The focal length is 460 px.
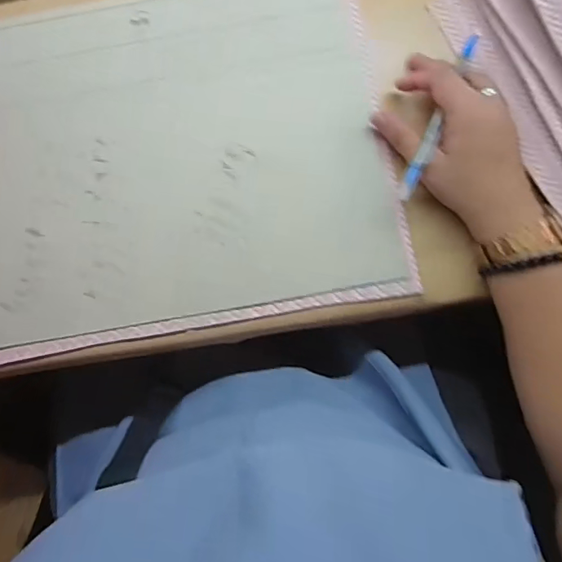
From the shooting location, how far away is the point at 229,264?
39.9 centimetres

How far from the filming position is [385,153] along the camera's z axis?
15.52 inches

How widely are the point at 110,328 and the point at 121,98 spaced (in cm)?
19.9

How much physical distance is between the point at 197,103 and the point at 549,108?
0.286m

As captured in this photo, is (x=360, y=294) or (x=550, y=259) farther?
(x=360, y=294)

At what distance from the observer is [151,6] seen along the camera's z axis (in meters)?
0.374

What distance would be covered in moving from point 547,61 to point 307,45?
0.190 m

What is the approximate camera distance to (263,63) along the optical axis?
0.378 meters

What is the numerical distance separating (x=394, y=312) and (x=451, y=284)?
51 mm

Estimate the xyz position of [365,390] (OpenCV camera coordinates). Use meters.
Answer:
(0.067, 0.089, 0.429)

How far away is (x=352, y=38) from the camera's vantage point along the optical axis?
1.278 ft

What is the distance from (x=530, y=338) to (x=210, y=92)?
31.1cm

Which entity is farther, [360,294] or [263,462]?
[360,294]

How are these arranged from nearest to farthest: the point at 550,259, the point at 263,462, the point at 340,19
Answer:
the point at 263,462 < the point at 550,259 < the point at 340,19

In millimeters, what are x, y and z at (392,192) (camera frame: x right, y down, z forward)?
(91, -78, 398)

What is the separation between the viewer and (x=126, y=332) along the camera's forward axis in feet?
1.209

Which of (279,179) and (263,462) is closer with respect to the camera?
(263,462)

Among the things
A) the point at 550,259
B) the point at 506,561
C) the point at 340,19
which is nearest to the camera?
the point at 506,561

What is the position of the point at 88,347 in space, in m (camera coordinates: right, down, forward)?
(-0.156, 0.051, 0.363)

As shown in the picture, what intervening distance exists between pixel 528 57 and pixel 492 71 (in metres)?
0.027

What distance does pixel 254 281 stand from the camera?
0.406m

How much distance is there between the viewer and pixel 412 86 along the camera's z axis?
373 mm

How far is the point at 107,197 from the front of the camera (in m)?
0.372
